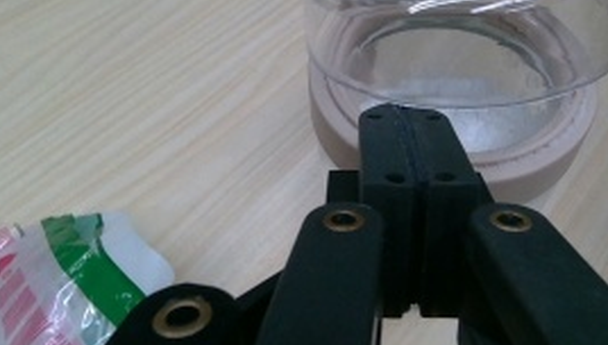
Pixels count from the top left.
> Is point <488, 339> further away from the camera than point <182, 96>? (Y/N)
N
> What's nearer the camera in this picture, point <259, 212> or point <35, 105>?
point <259, 212>
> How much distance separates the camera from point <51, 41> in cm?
29.7 cm
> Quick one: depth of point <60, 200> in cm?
23.4 cm
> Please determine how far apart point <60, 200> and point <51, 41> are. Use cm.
11.4 cm
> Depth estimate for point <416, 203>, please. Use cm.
8.4 cm
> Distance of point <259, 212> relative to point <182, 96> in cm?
8.3 cm
